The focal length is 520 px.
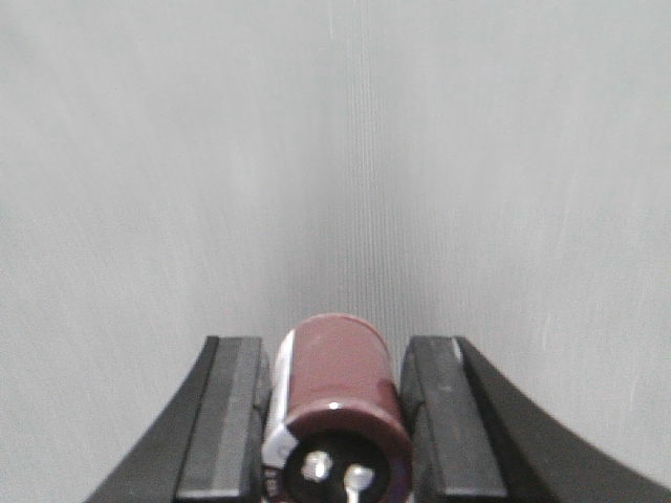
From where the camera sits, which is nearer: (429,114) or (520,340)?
(520,340)

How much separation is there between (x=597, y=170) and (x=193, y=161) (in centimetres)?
24.9

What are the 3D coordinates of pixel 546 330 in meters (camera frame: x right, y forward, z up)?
(0.113, 0.278, -0.051)

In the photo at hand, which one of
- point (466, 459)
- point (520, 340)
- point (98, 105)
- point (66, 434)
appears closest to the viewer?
point (466, 459)

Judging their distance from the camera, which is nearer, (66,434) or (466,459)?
(466,459)

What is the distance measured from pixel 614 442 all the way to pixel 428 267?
0.123 metres

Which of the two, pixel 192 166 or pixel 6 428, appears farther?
pixel 192 166

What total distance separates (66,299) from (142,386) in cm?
6.8

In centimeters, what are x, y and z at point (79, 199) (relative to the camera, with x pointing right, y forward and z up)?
(-15.2, 31.1, 2.1)

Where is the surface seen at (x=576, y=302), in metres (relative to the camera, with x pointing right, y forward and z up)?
(0.132, 0.284, -0.037)

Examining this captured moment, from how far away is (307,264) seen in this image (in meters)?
0.284

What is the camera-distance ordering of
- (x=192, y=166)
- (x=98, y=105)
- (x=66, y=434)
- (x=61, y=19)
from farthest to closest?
(x=61, y=19) → (x=98, y=105) → (x=192, y=166) → (x=66, y=434)

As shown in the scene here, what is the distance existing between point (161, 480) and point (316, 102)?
0.300 meters

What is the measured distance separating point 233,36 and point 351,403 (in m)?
0.340

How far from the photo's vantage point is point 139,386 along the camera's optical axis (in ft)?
0.841

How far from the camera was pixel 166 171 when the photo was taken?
31.9 centimetres

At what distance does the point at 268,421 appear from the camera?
9.6cm

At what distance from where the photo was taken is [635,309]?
0.282 metres

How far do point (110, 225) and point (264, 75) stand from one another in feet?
0.470

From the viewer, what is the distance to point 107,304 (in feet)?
0.914

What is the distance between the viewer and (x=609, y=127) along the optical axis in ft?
1.098

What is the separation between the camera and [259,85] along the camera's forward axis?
0.353 m

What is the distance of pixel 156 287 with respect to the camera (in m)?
0.281
